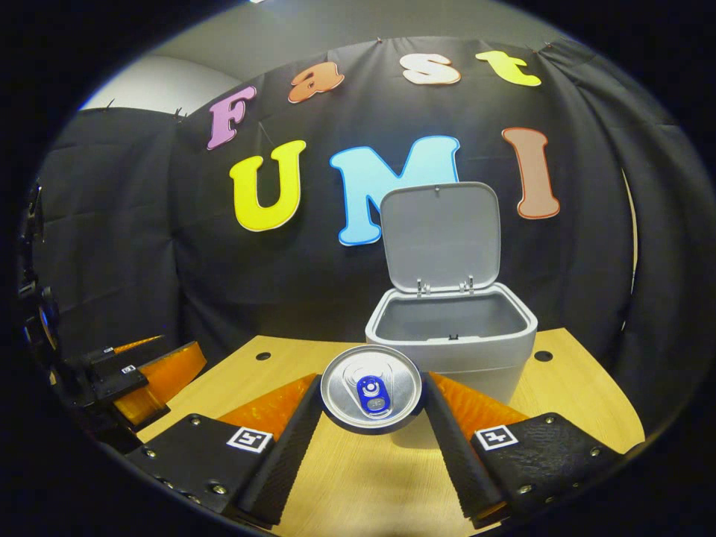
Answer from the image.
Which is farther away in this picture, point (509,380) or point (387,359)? Point (509,380)
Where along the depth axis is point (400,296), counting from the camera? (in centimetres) 39.9 cm
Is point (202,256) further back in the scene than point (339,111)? Yes
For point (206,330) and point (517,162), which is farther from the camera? Point (206,330)
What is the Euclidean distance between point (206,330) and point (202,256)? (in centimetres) 33.8 cm
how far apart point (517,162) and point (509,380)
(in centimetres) 58.0 cm
